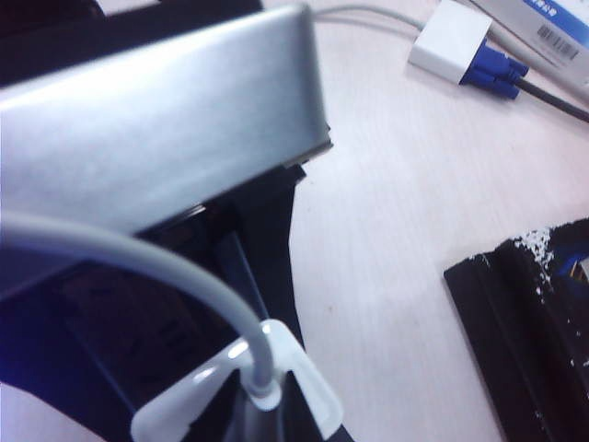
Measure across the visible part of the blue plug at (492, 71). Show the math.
True span ≈ 2.8 cm
Edge pixels: (473, 61), (513, 84)
Span in pixels = √((513 - 473)² + (84 - 61)²) = 46 px
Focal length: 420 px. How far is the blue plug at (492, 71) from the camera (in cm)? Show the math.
Depth = focal length · true span / span in pixels = 420 · 2.8 / 46 = 25.6 cm
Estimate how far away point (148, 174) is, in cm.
7.0
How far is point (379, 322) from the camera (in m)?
0.20
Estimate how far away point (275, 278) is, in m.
0.13
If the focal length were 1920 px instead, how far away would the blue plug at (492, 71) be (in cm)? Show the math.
Depth = focal length · true span / span in pixels = 1920 · 2.8 / 46 = 116.9 cm
